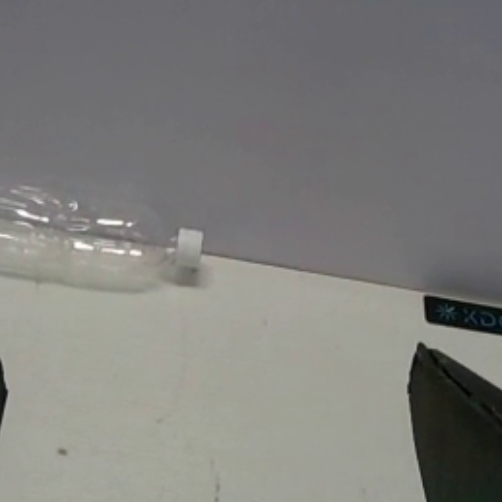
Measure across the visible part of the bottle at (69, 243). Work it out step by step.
Physical span ~ 7.8 cm
Edge pixels: (64, 282), (77, 192)
Span in the image = sqrt((77 - 64)**2 + (282 - 192)**2) = 91 px
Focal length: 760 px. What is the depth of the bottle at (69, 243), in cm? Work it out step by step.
Depth = focal length * physical span / span in the image = 760 * 7.8 / 91 = 65.1 cm
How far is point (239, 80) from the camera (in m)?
0.55
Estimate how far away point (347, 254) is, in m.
0.67
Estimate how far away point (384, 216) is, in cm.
63.2
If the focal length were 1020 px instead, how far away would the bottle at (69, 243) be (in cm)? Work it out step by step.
Depth = focal length * physical span / span in the image = 1020 * 7.8 / 91 = 87.4 cm
